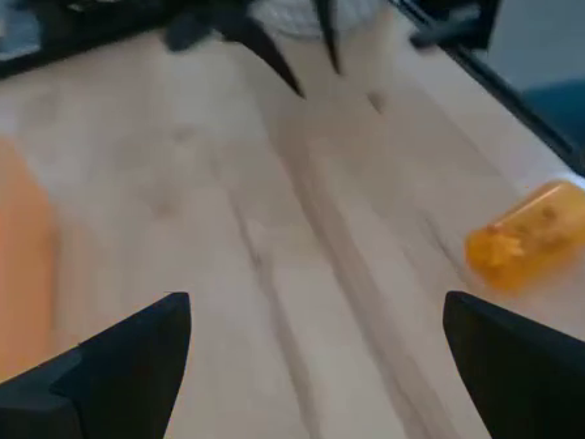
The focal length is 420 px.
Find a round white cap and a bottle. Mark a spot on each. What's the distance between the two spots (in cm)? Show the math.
Round white cap: at (584, 182), depth ≈ 23.4 cm
Bottle: at (560, 217), depth ≈ 22.6 cm
Gap across the image ≈ 2.8 cm
Depth gap = 23.4 - 22.6 = 0.8 cm
Distance = sqrt(gap across the image^2 + depth gap^2) = sqrt(2.8^2 + 0.8^2) = 2.9 cm
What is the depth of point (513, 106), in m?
0.34
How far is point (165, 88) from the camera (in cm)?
43.5
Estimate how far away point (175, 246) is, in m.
0.31
